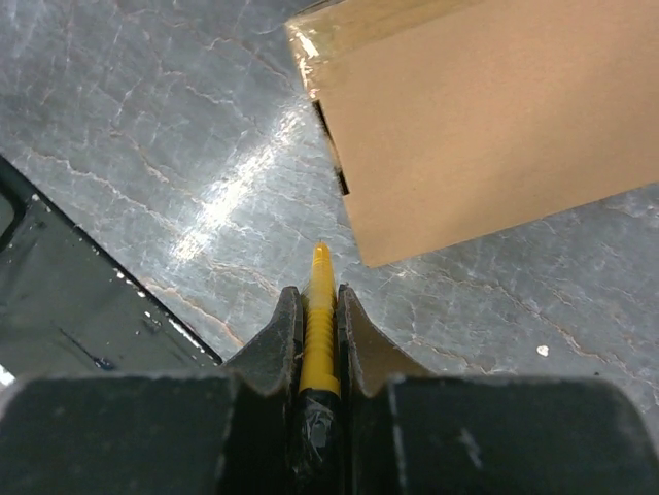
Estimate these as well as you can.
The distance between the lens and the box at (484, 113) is 198mm.
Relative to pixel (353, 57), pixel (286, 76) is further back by 39mm.
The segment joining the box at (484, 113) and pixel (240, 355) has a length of 171mm.
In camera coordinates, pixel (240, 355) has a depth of 88mm.
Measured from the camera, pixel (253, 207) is 250mm away.
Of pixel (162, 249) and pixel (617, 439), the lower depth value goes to pixel (617, 439).
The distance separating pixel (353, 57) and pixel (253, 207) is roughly 105mm.
